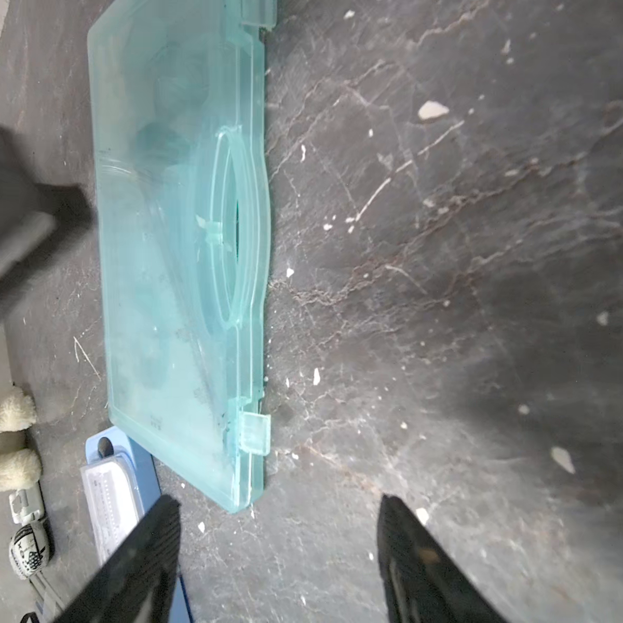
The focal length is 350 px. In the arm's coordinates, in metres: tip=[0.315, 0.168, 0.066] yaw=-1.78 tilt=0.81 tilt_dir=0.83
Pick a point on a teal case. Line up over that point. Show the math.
Teal case: at (175, 55)
Going straight down, the gripper lands at: (384, 440)
Error right in the picture ~ -0.119 m
Error up in the picture ~ 0.172 m
Picture right, in the arm's axes = (cos(yaw), sin(yaw)) = (cos(-1.78), sin(-1.78)) = (-0.208, -0.978)
Picture up, in the arm's axes = (-sin(yaw), cos(yaw)) = (0.978, -0.208)
Move = error right * picture right + error up * picture up = -0.119 * (-0.208, -0.978) + 0.172 * (0.978, -0.208) = (0.193, 0.081) m
Target = tip + move = (0.315, 0.168) + (0.193, 0.081) = (0.508, 0.249) m
Distance to move = sqrt(0.193**2 + 0.081**2) = 0.209 m
Already lined up (within 0.02 m)? 0.209 >= 0.02, so no
